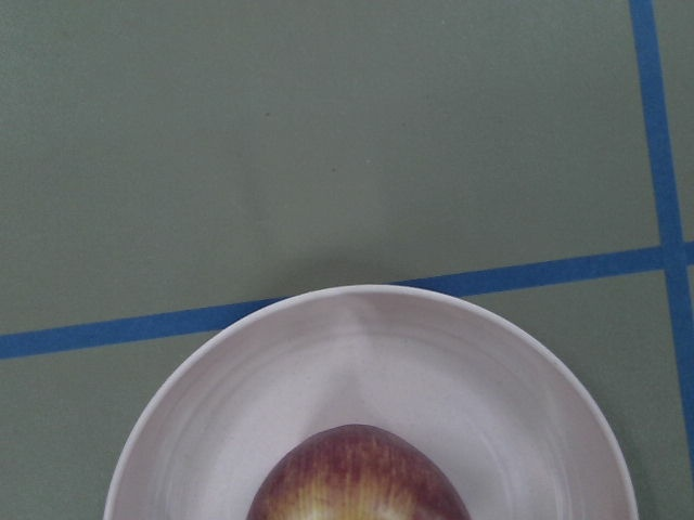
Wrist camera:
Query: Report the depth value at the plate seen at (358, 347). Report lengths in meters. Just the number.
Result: 0.204
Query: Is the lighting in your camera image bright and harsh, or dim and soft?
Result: Dim and soft
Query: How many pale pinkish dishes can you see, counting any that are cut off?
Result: Just one
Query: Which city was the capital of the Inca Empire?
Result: Cusco
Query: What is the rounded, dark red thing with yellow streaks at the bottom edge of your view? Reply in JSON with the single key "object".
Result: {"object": "apple"}
